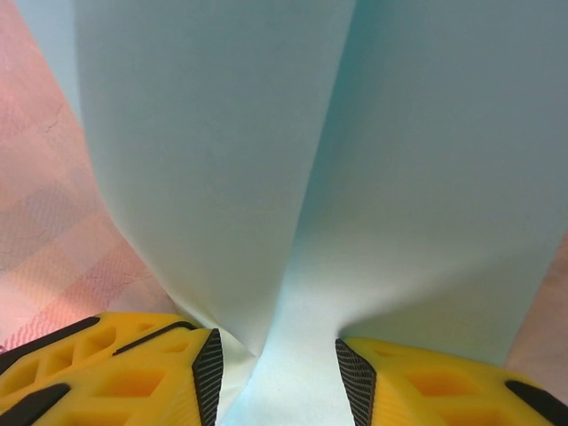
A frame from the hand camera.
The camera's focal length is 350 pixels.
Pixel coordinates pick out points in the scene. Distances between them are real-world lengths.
[request] Please determine how far apart the point at (27, 336) and the point at (304, 226) are. A rough figure will do.
[reply] The distance is about 12 cm.
[request] Please tell me the depth of the point at (280, 262) as seen from the camera. A rough figure will do.
[reply] Approximately 8 cm.
[request] please estimate depth for the paper at (311, 134)
A rough figure will do.
[reply] Depth: 6 cm.
[request] is the point at (480, 369) closer than 4.2 cm to the camera
(Y/N)
[reply] N
[request] does the camera sit more than 18 cm from the point at (27, 336)
(Y/N)
[reply] N
[request] depth from camera for the point at (254, 175)
A rough figure will do.
[reply] I'd say 7 cm.
[request] Any idea how far the paper at (311, 134) is from the point at (480, 369)? A rough figure will do.
[reply] It's about 5 cm.
